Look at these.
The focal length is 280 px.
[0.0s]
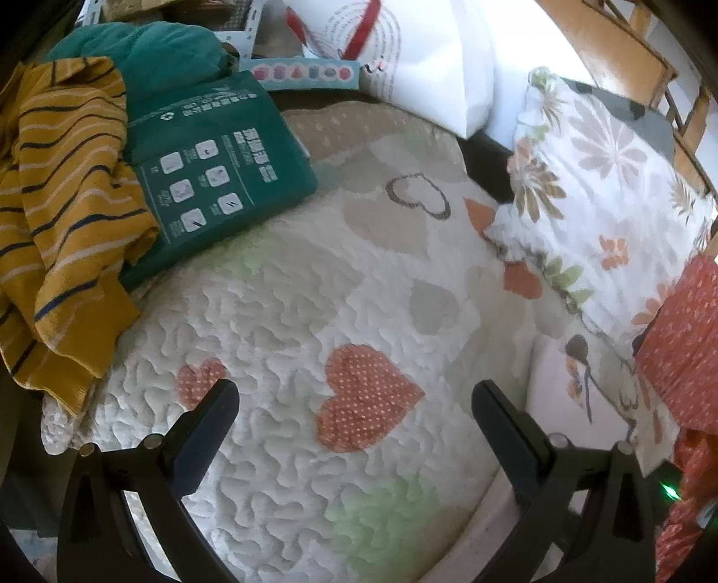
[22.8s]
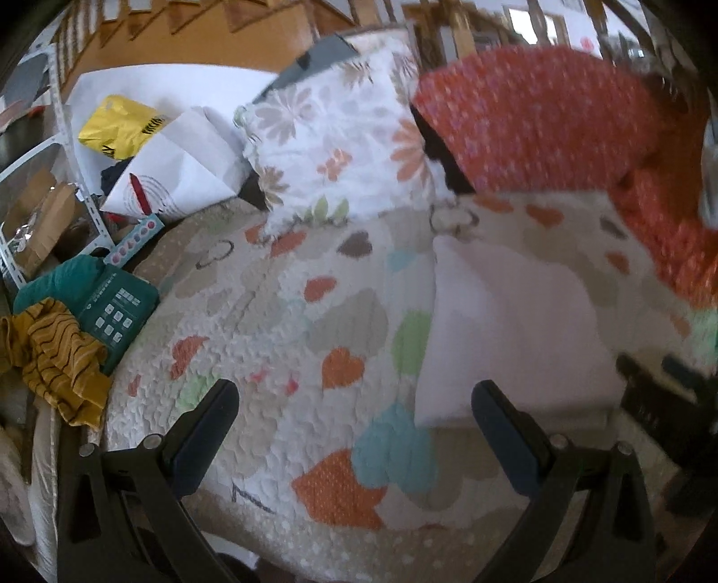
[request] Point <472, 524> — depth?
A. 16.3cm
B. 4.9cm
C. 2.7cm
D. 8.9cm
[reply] A. 16.3cm
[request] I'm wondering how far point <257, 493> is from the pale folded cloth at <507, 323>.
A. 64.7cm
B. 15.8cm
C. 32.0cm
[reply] C. 32.0cm
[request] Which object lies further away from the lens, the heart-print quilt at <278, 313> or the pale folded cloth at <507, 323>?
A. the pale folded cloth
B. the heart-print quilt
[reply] B. the heart-print quilt
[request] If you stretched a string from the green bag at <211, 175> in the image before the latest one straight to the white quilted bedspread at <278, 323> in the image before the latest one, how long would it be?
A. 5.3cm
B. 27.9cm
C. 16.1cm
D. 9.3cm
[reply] C. 16.1cm
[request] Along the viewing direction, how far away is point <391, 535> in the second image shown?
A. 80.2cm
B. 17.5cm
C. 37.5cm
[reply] B. 17.5cm
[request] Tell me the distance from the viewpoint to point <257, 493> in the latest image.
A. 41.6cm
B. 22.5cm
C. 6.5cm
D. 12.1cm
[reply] B. 22.5cm
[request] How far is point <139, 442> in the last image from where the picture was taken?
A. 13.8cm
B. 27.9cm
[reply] B. 27.9cm
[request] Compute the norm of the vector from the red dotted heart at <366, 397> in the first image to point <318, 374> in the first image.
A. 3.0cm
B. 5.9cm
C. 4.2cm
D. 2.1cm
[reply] C. 4.2cm
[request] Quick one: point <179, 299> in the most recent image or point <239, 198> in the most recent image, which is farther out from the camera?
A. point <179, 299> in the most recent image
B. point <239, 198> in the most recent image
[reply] B. point <239, 198> in the most recent image
